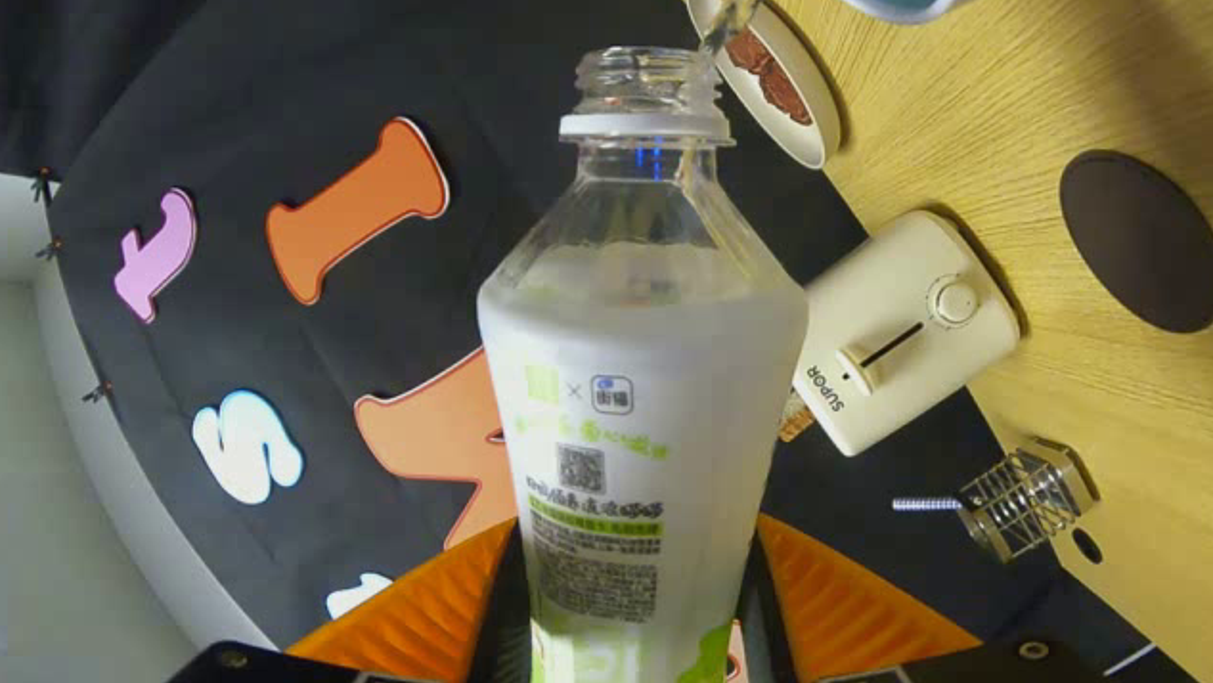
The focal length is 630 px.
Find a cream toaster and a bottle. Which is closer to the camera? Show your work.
Cream toaster: at (907, 330), depth ≈ 36.5 cm
Bottle: at (639, 396), depth ≈ 9.2 cm
Depths: 9.2 < 36.5
Answer: bottle
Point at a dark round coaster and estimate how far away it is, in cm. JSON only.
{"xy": [1141, 240], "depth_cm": 20.5}
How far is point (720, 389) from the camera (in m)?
0.09
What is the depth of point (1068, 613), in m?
0.57
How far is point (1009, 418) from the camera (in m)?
0.53
